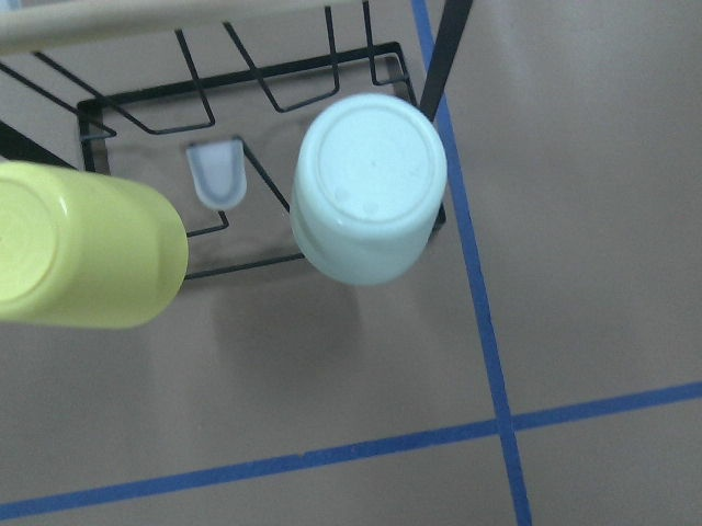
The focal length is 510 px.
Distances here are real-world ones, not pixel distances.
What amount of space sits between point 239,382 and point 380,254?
0.170 meters

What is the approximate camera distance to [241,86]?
1.214 feet

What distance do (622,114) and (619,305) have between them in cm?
14.0

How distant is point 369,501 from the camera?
0.334 metres

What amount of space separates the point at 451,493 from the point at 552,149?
25.0 cm

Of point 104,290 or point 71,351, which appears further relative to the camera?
point 71,351

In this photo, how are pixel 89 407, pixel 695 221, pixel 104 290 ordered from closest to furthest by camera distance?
pixel 104 290 → pixel 89 407 → pixel 695 221

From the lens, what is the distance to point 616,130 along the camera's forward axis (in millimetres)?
371

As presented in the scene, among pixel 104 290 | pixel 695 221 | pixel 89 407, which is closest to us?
pixel 104 290

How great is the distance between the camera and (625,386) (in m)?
0.347

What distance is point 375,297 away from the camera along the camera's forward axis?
352mm

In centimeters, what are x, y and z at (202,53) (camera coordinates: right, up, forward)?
(-10.9, 15.6, 37.3)

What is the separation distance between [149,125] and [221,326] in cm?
15.3

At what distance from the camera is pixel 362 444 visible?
0.339 m

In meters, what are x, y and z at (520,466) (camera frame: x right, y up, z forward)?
(0.113, -0.134, 0.339)

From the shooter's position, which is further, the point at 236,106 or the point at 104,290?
the point at 236,106

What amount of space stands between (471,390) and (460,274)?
0.260 ft

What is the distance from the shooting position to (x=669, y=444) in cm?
34.2

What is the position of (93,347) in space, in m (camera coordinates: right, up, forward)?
(-0.174, -0.056, 0.344)

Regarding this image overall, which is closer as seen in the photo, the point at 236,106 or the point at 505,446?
the point at 505,446

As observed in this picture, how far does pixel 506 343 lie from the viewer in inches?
13.75

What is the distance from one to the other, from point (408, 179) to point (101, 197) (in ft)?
0.400

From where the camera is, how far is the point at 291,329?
0.348 metres
